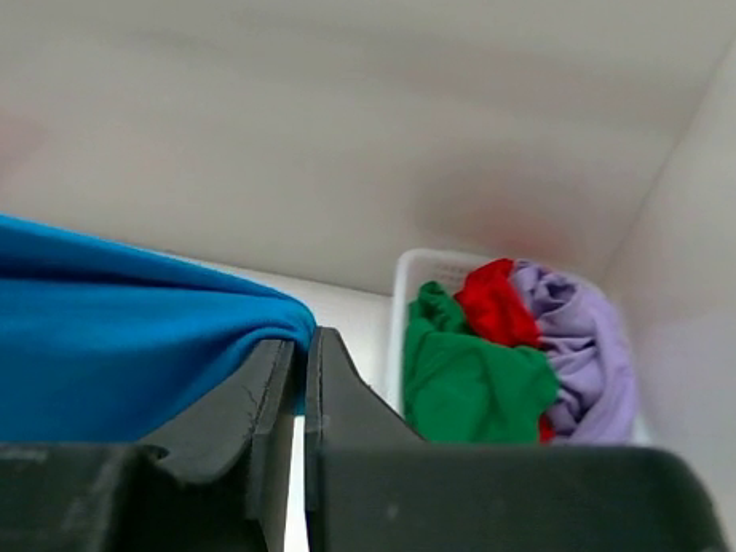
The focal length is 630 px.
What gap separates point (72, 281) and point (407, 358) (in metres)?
0.566

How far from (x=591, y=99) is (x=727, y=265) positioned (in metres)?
0.220

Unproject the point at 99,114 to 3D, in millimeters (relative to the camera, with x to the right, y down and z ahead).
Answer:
(-319, -193, 722)

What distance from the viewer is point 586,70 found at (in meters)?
0.665

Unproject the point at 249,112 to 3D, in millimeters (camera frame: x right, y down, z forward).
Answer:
(-136, -189, 712)

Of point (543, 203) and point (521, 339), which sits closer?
point (521, 339)

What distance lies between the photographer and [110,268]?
0.146 m

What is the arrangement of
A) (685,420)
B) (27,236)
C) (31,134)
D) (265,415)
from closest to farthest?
(265,415) < (27,236) < (685,420) < (31,134)

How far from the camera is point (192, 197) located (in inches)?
31.35

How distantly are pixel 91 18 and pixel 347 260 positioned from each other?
0.425 m

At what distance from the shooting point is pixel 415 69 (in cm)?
67.1

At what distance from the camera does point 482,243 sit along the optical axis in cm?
82.4

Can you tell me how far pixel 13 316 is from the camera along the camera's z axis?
5.76 inches

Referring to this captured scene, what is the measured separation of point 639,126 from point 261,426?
28.27 inches

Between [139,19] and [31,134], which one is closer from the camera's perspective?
[139,19]

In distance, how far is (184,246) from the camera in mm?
854

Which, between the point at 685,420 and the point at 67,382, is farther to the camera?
the point at 685,420

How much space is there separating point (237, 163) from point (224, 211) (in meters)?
0.078

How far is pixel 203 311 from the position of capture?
14.6cm

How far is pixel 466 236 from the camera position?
0.819 meters

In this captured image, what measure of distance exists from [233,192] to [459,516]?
785 millimetres

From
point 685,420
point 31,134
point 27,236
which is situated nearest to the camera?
point 27,236

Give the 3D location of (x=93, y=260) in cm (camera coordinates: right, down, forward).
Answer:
(-6.5, -0.4, 14.5)
